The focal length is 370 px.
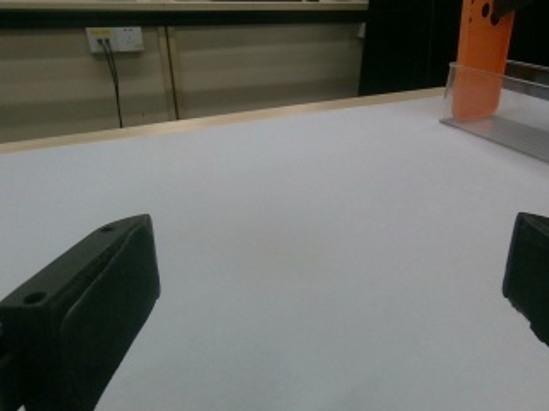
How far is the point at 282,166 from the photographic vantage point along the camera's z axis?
35.3 cm

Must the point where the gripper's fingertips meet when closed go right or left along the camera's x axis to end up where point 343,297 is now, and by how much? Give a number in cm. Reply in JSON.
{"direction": "right", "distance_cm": 2.4}

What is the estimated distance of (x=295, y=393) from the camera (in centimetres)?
16.4

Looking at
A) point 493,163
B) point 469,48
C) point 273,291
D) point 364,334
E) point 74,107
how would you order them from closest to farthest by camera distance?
point 364,334 < point 273,291 < point 493,163 < point 469,48 < point 74,107

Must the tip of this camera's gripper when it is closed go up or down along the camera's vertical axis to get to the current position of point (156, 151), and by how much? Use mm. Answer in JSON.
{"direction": "up", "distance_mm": 61}

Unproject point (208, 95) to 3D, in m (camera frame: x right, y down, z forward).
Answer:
(-0.273, -0.460, 1.564)

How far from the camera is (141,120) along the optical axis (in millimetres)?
1476

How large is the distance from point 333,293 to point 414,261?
6.4cm

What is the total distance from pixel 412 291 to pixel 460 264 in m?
0.046

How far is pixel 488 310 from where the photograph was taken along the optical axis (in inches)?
7.96

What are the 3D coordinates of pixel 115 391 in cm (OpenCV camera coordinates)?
(-7.0, 8.2, 16.6)

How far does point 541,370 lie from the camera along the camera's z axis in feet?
0.561

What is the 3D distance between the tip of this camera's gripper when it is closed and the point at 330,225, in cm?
16.3

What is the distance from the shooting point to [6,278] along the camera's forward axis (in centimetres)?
22.5

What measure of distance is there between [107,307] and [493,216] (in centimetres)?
29.4

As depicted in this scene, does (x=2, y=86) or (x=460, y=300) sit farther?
(x=2, y=86)

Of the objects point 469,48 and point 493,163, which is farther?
point 469,48

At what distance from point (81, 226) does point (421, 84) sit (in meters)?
1.357

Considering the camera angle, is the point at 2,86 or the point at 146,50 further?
the point at 146,50

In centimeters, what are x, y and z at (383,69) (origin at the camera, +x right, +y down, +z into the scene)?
(42.4, -53.1, 142.5)

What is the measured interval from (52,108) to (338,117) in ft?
3.923

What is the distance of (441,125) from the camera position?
17.82 inches

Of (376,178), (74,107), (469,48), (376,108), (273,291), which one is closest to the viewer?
(273,291)

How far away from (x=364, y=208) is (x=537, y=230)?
21.3 cm

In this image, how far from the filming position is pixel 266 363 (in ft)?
0.581

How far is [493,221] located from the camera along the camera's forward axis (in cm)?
27.7

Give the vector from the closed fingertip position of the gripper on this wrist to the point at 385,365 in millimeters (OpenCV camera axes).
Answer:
(37, 69, 62)
